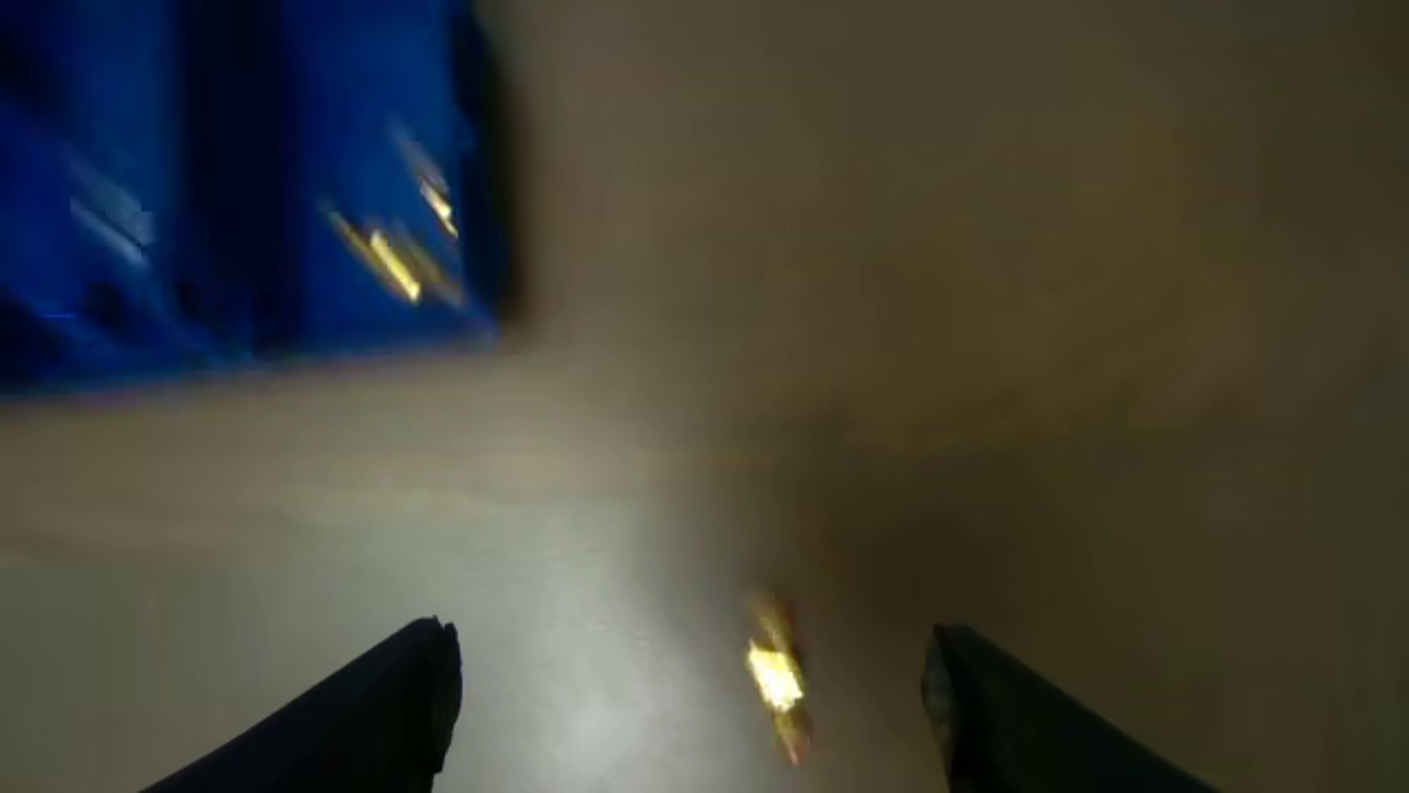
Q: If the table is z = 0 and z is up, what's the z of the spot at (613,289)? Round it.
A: It's 0.00 m up.
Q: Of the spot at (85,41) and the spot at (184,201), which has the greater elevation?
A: The spot at (184,201) is higher.
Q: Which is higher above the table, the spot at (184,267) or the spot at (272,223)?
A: It's the spot at (184,267).
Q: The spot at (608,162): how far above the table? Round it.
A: It's 0.00 m up.
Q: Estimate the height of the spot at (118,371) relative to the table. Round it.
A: It's 0.03 m up.
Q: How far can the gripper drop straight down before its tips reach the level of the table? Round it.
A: The drop is 0.20 m.
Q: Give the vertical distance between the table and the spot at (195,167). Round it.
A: It's 0.06 m up.
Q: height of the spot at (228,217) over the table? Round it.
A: Its height is 0.04 m.
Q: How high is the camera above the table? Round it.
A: It's 0.30 m up.
